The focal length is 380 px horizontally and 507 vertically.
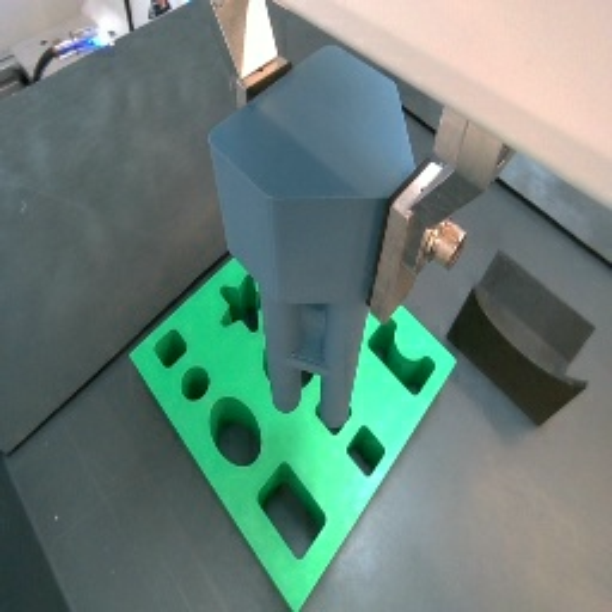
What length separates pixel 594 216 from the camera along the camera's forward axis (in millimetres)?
541

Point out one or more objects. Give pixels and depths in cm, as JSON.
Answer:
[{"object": "green board", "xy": [292, 508], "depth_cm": 35.7}]

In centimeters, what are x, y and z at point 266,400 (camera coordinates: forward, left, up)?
(35.1, 3.0, -6.4)

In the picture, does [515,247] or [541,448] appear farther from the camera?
[515,247]

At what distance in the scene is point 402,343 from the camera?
0.384 metres

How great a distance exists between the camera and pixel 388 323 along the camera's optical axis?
0.403 m

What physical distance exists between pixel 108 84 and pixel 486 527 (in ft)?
1.646

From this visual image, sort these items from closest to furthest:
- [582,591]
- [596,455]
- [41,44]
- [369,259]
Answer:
[369,259], [582,591], [596,455], [41,44]

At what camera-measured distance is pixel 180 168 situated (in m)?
0.437

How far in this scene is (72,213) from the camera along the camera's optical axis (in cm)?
37.8

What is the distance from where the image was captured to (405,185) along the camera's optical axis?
0.117 metres

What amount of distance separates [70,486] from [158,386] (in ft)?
0.382

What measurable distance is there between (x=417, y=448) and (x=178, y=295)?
0.303 metres

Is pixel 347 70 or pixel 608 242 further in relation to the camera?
pixel 608 242

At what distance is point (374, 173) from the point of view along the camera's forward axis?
0.124 m

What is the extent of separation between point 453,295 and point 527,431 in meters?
0.144

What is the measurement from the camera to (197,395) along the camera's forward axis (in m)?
0.392

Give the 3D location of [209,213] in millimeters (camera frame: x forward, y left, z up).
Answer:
(465, 111, 88)
